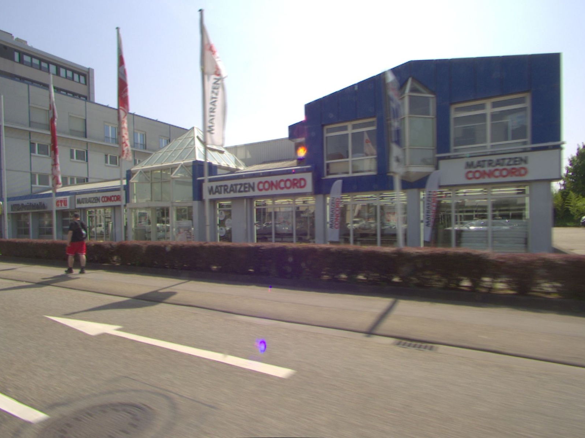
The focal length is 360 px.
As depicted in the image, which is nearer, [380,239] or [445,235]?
[380,239]

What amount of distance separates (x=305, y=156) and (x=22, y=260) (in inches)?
512

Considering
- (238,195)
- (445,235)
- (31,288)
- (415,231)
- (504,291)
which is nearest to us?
(504,291)

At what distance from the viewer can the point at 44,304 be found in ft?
22.3

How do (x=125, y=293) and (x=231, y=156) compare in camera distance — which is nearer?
(x=125, y=293)

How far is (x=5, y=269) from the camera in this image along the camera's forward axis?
465 inches

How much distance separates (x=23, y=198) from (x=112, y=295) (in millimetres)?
27096

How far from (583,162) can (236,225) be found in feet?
162

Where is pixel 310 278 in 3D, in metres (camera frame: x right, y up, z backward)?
(0.42, -1.32, -8.33)

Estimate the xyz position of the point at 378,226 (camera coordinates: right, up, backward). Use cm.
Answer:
(355, -28, -1501)

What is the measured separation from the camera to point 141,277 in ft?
31.5

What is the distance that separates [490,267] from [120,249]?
33.9 ft

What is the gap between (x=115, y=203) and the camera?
22.3 meters

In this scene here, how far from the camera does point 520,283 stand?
635 cm

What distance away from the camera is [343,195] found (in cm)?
1589

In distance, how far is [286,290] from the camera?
778cm

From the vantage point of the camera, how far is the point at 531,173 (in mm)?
12285

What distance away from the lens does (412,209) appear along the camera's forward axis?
46.6 feet

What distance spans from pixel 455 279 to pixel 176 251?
7.20 metres

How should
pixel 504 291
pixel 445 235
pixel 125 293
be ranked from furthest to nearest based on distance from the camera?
pixel 445 235
pixel 125 293
pixel 504 291

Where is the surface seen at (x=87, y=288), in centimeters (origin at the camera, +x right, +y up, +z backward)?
(-492, -160, -838)

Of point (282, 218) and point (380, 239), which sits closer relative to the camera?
point (380, 239)

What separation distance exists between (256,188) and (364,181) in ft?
16.9
